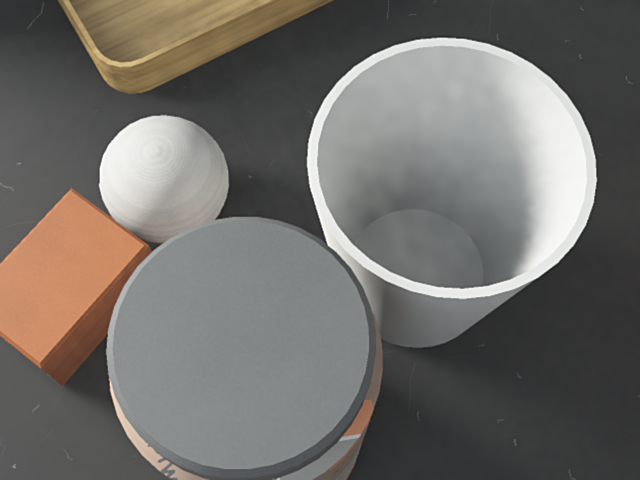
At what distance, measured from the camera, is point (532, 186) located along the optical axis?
12.94 inches

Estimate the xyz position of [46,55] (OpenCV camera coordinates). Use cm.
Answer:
(-12.8, -8.6, 42.6)

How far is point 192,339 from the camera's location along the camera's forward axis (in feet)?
0.787

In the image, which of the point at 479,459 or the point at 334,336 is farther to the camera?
the point at 479,459

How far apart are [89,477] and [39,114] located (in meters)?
0.165

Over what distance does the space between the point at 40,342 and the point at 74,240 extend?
42 millimetres

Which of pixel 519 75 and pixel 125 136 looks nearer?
pixel 519 75

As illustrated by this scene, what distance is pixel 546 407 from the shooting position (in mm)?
369

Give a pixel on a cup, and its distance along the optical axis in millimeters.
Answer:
(448, 182), 372 millimeters

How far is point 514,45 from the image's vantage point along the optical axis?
431mm

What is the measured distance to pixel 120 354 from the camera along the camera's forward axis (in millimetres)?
238

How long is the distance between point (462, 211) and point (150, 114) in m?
0.148

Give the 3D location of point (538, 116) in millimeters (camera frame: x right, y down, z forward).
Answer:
(74, -42, 309)

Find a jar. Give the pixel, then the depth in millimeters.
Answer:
(245, 355), 238 millimeters

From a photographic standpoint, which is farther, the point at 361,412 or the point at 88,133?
the point at 88,133

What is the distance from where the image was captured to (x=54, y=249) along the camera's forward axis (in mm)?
355

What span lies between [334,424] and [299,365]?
18mm

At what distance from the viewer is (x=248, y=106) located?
418 mm

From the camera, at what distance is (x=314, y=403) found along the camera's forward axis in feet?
0.768
